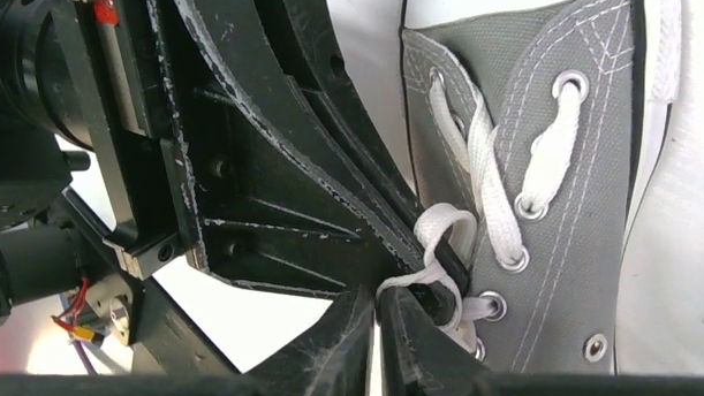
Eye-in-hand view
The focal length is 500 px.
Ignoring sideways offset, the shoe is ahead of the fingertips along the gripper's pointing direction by 4.1cm.
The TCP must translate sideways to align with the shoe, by 4.4cm to the right.
